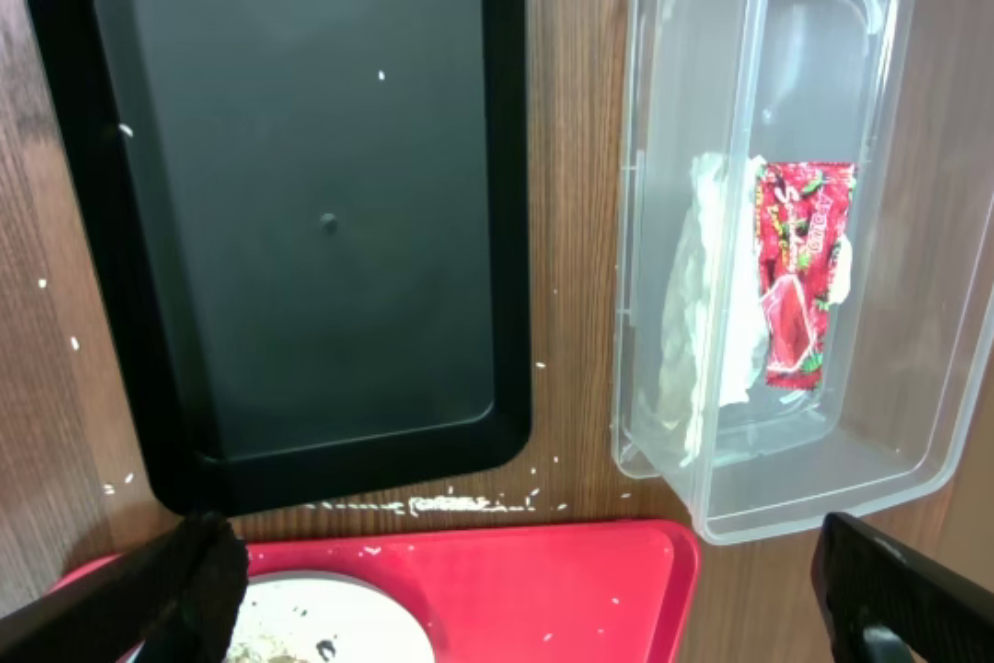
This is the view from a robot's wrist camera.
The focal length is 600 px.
**What's the camera depth reading for the red wrapper at <805, 190>? Tell me briefly.**
From where the picture was taken, the red wrapper at <805, 190> is about 33.6 centimeters away.

**What's the span of the red wrapper at <805, 190> along its longest direction? Tell me briefly.**
The actual length of the red wrapper at <805, 190> is close to 13.0 centimeters.

**what is distance of the black tray at <300, 175> to the camera
Tell me briefly.**
The distance from the camera to the black tray at <300, 175> is 28.7 centimeters.

